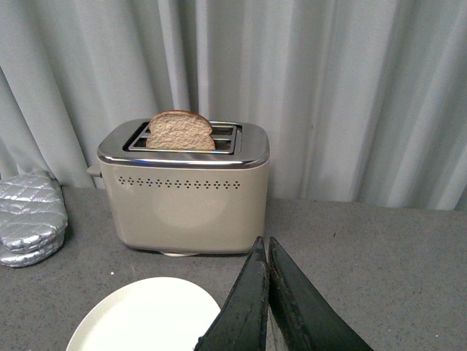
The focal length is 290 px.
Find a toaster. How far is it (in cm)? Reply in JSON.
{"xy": [180, 202], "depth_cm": 41.6}
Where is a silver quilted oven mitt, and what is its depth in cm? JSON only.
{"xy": [33, 212], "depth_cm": 52.2}
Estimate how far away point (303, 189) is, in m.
0.66
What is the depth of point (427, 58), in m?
0.48
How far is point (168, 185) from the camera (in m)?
0.40
